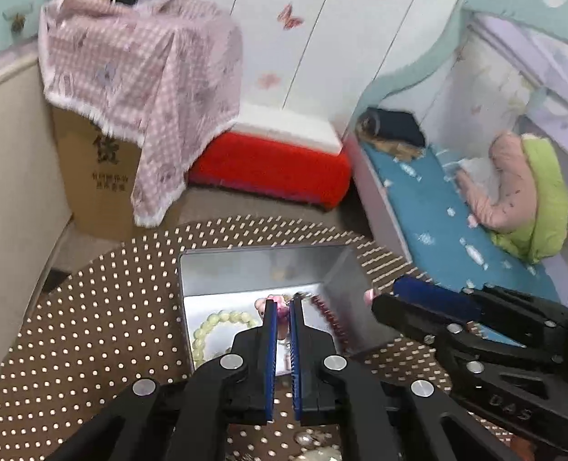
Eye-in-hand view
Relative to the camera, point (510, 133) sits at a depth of 1.08 m.
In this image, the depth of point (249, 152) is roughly 1.21 m.
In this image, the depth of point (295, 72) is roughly 1.28 m.
